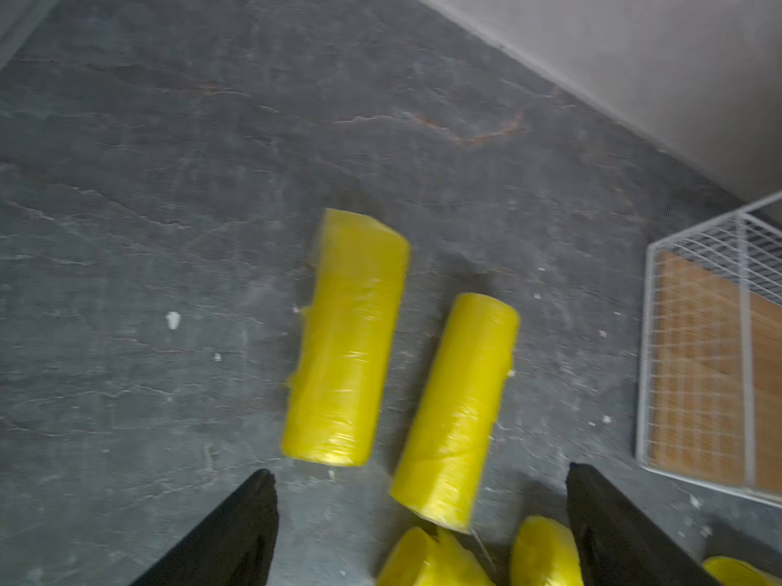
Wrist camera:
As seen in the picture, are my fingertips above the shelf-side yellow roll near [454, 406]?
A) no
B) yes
A
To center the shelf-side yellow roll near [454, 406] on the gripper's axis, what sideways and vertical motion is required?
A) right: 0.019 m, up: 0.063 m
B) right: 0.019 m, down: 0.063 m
B
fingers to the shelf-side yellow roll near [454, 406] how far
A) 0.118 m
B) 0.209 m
A
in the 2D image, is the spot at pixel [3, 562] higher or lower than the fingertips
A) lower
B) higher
A
